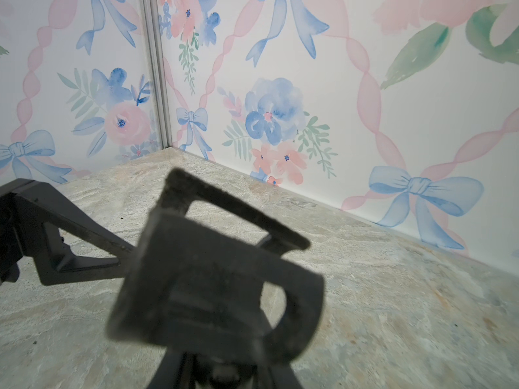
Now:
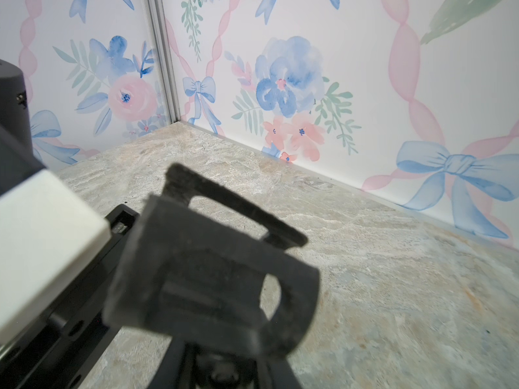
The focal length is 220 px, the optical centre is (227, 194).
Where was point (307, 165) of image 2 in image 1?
[292, 188]
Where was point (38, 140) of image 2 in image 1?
[30, 158]
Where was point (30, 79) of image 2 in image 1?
[32, 100]
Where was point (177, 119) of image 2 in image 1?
[169, 145]
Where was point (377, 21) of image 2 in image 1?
[346, 70]
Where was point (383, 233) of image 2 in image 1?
[363, 245]
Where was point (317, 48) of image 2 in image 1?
[299, 88]
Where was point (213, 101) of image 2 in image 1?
[204, 130]
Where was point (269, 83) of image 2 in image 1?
[257, 115]
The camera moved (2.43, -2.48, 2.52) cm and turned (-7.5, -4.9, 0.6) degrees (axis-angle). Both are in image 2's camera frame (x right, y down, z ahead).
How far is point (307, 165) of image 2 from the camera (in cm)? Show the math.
Match in image 1: (292, 188)
Lens distortion: small
Without the rotation = (292, 188) rotated by (7.5, 4.9, -0.6) degrees = (314, 157)
Shift in y = 157 − 165 = -8 px, too small to triangulate
Depth by eye ≈ 49.0 cm
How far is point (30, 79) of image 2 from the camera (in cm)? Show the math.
Match in image 1: (32, 100)
Lens distortion: small, but non-square pixels can throw off triangulation
Depth by eye ≈ 46.5 cm
